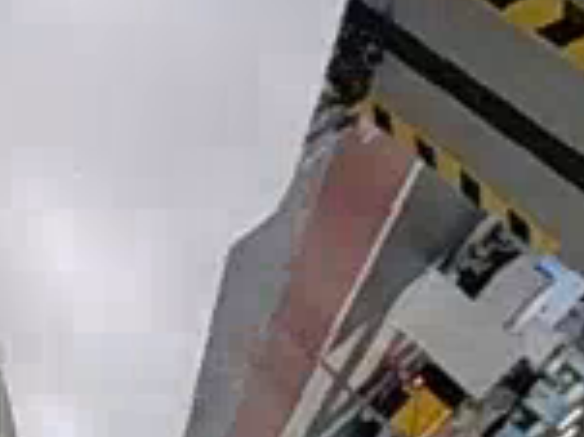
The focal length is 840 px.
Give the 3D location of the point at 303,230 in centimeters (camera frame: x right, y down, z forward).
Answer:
(3.8, 5.2, 371.5)

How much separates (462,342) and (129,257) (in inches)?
251.24

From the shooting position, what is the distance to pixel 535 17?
2.35 meters

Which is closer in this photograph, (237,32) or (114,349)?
(237,32)

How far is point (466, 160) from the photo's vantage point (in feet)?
9.06

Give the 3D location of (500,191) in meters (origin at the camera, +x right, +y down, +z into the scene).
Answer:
(0.628, -0.082, 2.728)

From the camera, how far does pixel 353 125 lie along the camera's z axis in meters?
3.04

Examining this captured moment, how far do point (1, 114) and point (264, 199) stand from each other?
0.37 m

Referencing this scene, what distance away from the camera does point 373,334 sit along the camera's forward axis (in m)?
6.86

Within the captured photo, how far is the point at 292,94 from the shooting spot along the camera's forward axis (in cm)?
63.6

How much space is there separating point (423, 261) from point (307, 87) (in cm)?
577.3

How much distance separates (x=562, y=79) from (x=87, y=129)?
7.102 ft

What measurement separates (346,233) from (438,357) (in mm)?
2909

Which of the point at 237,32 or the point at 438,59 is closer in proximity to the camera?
the point at 237,32

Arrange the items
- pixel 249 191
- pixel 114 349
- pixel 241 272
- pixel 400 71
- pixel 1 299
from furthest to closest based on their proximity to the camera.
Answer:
1. pixel 241 272
2. pixel 400 71
3. pixel 114 349
4. pixel 249 191
5. pixel 1 299

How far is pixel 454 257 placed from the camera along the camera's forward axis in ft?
23.74

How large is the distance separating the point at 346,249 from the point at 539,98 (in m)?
2.10

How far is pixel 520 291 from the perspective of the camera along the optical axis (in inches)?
282.91

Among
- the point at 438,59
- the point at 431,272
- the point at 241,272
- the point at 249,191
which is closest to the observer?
the point at 249,191

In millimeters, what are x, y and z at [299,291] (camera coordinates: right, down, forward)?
(27, 388, 4478)

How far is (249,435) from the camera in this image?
6022 mm

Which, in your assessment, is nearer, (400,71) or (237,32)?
(237,32)

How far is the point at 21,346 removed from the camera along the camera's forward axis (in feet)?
1.87
